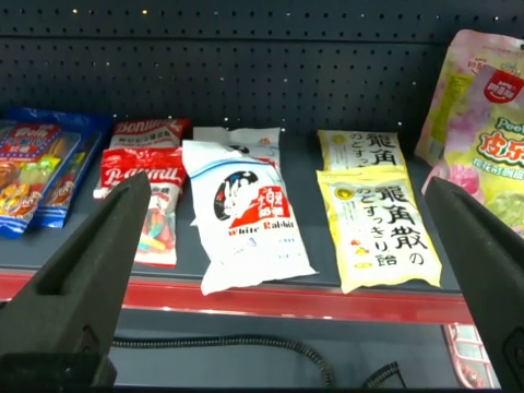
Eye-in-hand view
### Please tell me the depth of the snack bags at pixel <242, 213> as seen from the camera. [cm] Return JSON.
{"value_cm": 41.7}

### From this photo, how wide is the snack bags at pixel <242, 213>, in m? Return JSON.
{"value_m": 0.114}

